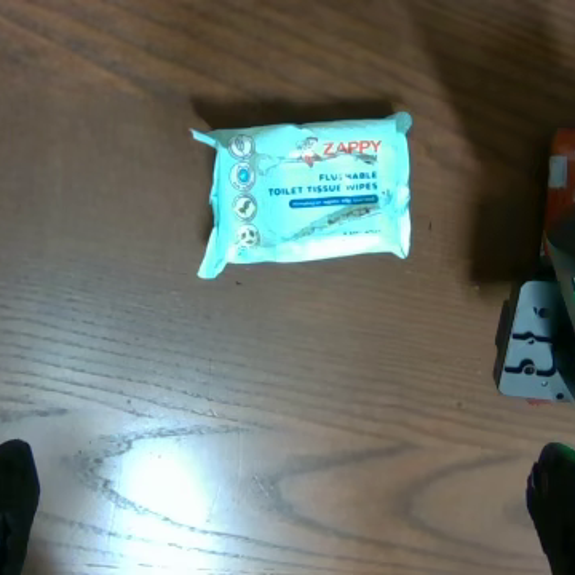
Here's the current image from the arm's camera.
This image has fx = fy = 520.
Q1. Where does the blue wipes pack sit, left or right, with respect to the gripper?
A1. right

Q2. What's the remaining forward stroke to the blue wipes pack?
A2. 19.7 cm

